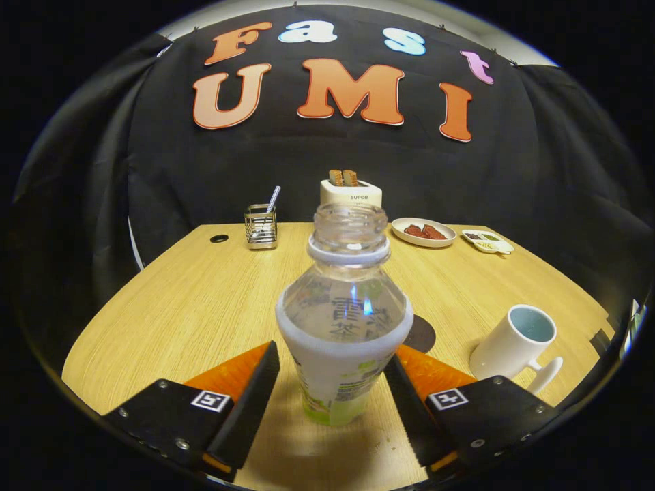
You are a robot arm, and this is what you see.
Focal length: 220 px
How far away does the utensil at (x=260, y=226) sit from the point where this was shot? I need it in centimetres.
about 51.6 centimetres
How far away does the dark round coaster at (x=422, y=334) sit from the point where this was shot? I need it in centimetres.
about 28.7 centimetres
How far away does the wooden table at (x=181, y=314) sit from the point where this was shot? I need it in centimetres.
about 30.1 centimetres
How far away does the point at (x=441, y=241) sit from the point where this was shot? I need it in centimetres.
about 54.7 centimetres
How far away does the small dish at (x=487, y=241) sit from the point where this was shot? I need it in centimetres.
about 59.6 centimetres
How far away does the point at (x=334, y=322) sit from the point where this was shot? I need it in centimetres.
about 9.0 centimetres
